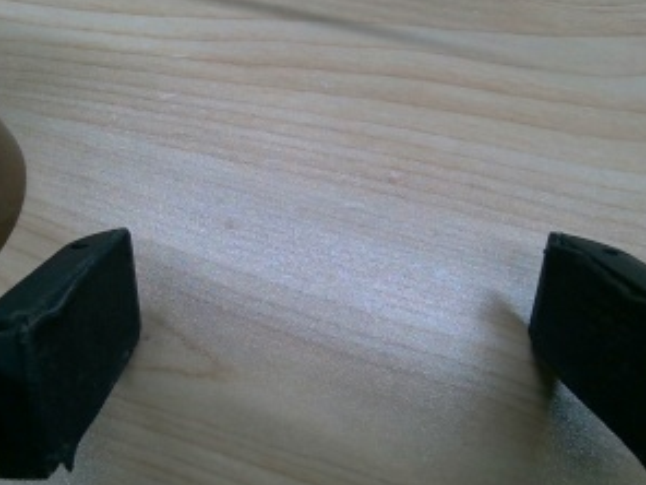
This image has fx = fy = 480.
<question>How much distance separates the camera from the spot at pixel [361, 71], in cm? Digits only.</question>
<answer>13.3</answer>
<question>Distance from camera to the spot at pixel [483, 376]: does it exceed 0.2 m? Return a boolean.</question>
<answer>False</answer>
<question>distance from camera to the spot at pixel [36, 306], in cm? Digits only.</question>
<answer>6.0</answer>
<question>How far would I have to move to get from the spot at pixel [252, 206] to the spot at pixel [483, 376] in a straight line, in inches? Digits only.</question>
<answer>2.5</answer>
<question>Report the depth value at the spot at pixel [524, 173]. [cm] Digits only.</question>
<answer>12.1</answer>
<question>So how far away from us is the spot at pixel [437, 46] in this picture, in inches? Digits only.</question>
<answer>5.5</answer>
